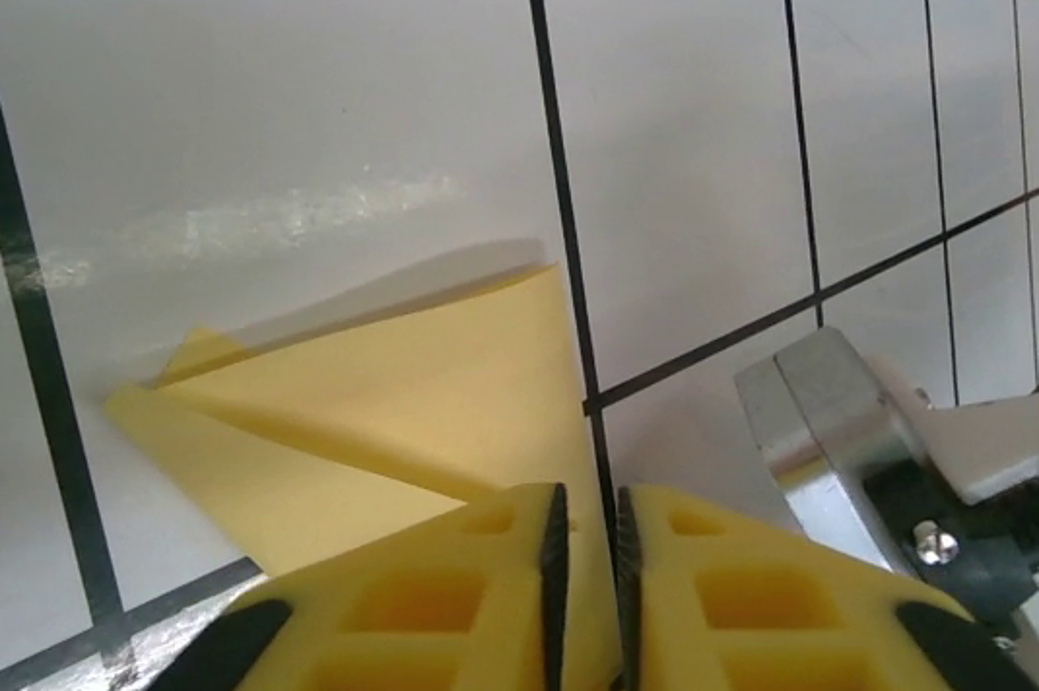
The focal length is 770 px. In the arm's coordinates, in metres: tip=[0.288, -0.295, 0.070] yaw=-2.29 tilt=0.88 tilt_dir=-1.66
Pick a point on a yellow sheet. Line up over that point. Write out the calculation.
Yellow sheet: at (451, 400)
Spot straight below the gripper: (353, 433)
Error right in the picture ≈ 0.021 m
Error up in the picture ≈ 0.002 m
Picture right, in the arm's axes = (cos(yaw), sin(yaw)) = (cos(-2.29), sin(-2.29)) = (-0.659, -0.752)
Picture up, in the arm's axes = (-sin(yaw), cos(yaw)) = (0.752, -0.659)
Move = error right × picture right + error up × picture up = 0.021 × (-0.659, -0.752) + 0.002 × (0.752, -0.659) = (-0.012, -0.017) m
New position = tip + move = (0.288, -0.295) + (-0.012, -0.017) = (0.276, -0.312) m
Length of the move = √((-0.012)² + (-0.017)²) = 0.021 m
Lined up before moving (within 0.02 m)? 0.021 ≥ 0.02, so no
